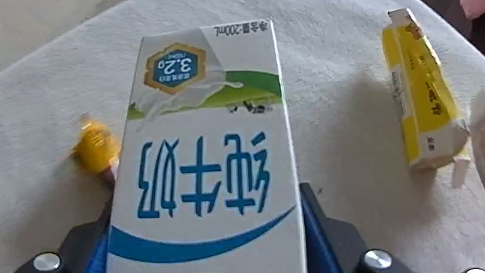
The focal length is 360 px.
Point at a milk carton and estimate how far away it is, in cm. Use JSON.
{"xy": [208, 196], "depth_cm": 9.0}
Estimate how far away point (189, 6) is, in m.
0.299
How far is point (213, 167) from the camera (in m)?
0.095
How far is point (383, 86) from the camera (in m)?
0.267
